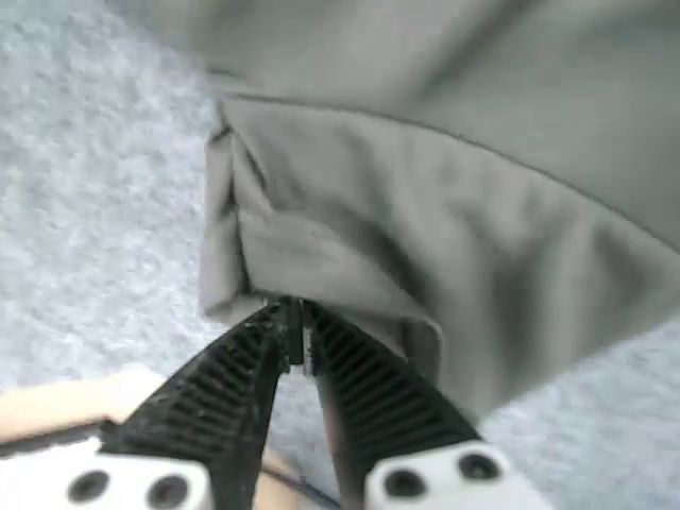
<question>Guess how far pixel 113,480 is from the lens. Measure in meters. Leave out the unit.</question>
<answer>0.072</answer>
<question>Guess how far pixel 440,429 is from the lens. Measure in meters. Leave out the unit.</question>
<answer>0.086</answer>
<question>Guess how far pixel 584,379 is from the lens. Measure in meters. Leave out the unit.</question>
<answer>0.156</answer>
